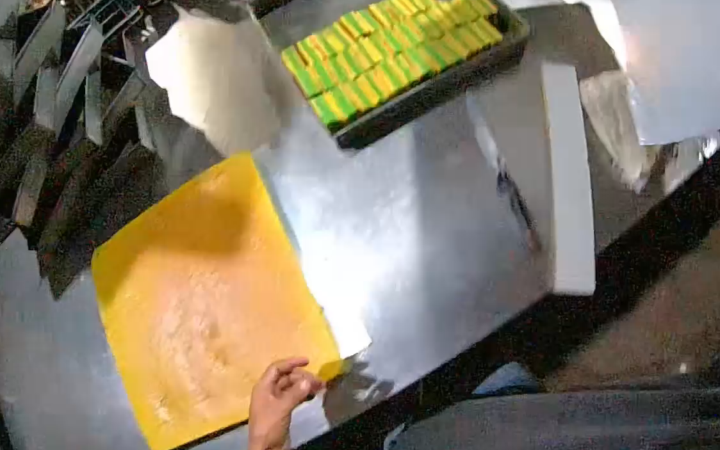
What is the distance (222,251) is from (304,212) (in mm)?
158

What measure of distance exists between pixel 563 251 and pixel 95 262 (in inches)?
34.22

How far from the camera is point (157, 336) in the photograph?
60.6 centimetres

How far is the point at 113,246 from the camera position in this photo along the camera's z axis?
0.67 m

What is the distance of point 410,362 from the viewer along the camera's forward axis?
1.873 ft

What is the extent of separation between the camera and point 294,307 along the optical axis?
0.59m

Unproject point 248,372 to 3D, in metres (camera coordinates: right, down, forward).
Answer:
(-0.180, 0.227, 0.570)

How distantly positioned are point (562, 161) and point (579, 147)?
46 mm

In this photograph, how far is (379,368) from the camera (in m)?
0.57

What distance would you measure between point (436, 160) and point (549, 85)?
268mm

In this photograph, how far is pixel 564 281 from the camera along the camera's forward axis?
0.56 metres

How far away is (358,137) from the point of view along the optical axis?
2.205 feet

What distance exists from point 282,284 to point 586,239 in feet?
1.61

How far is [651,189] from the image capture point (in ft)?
1.86

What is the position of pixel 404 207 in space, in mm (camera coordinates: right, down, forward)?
(72, -29, 642)

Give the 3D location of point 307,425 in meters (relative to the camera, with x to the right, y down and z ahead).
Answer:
(-0.091, 0.318, 0.569)

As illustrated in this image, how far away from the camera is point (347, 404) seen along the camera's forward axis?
1.859 ft

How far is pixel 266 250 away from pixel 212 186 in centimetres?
16.7
